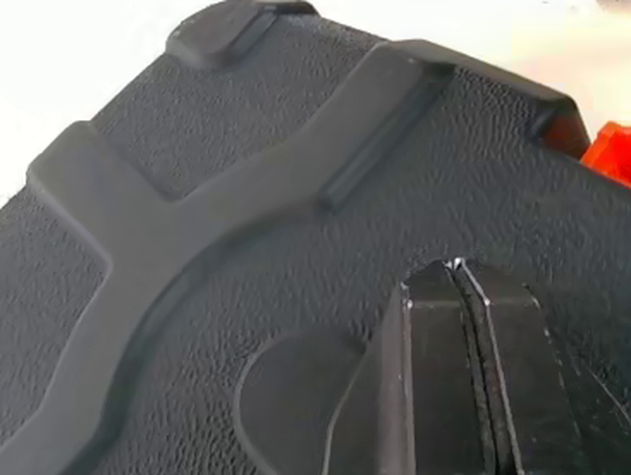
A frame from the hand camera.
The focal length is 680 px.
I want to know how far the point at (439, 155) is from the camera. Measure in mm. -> 132 mm.
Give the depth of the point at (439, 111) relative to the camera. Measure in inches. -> 5.4 in.
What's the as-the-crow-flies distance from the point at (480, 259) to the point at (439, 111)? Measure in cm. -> 3.7 cm.
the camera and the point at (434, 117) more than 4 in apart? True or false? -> True.
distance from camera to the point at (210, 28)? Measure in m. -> 0.172 m.
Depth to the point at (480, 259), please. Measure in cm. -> 11.5 cm.
